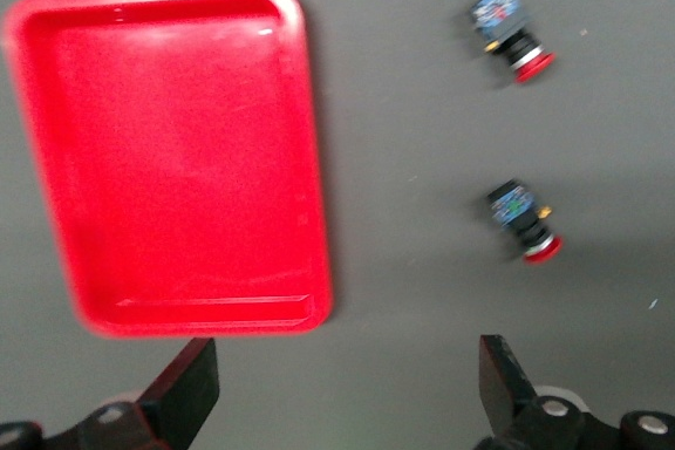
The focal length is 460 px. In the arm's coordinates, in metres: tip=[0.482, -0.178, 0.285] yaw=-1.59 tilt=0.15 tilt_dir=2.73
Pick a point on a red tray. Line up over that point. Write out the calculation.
Red tray: at (168, 102)
Going straight down, the gripper lands at: (384, 192)
Error right in the picture ≈ -0.205 m
Error up in the picture ≈ 0.090 m
Picture right, in the arm's axes = (cos(yaw), sin(yaw)) = (cos(-1.59), sin(-1.59)) = (-0.019, -1.000)
Picture up, in the arm's axes = (-sin(yaw), cos(yaw)) = (1.000, -0.019)
Move = error right * picture right + error up * picture up = -0.205 * (-0.019, -1.000) + 0.090 * (1.000, -0.019) = (0.094, 0.203) m
Target = tip + move = (0.482, -0.178) + (0.094, 0.203) = (0.576, 0.025) m
Distance to move = sqrt(0.094^2 + 0.203^2) = 0.224 m
Already lined up (within 0.02 m)? 0.224 >= 0.02, so no
